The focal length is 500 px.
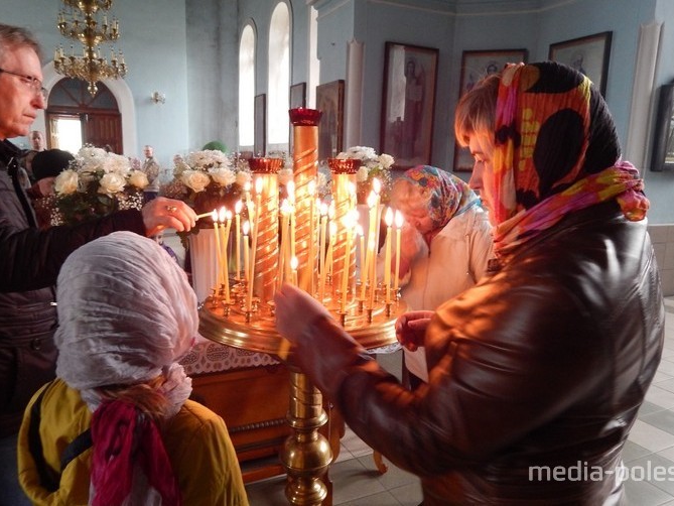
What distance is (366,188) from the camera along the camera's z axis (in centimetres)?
313

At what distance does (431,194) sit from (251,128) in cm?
1140

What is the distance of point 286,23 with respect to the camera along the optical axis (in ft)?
35.1

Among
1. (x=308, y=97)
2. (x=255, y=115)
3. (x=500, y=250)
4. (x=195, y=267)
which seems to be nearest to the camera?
(x=500, y=250)

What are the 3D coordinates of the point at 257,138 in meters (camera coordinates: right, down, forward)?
(-1.87, -2.68, 11.69)

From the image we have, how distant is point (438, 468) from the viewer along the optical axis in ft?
2.68

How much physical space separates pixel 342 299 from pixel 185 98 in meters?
13.1

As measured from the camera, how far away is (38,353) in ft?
4.50

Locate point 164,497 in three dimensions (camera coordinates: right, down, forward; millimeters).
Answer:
(-364, 516, 1044)

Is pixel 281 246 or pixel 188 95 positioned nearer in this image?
pixel 281 246

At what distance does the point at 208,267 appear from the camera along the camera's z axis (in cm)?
223

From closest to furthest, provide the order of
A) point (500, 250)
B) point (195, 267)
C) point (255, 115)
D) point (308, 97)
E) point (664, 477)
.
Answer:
point (500, 250) → point (195, 267) → point (664, 477) → point (308, 97) → point (255, 115)

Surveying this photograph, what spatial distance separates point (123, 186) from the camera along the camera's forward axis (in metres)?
2.16

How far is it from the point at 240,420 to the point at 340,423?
0.54 meters

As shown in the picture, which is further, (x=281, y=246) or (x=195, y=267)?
(x=195, y=267)

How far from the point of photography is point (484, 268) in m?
2.15

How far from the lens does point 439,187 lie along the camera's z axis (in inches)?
91.8

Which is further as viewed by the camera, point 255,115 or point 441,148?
point 255,115

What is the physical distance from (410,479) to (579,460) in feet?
6.60

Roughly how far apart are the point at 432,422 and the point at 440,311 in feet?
0.64

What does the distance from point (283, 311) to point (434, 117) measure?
267 inches

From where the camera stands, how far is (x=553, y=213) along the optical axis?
856 mm

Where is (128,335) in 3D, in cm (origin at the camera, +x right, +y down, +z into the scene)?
(-45, 18, 106)
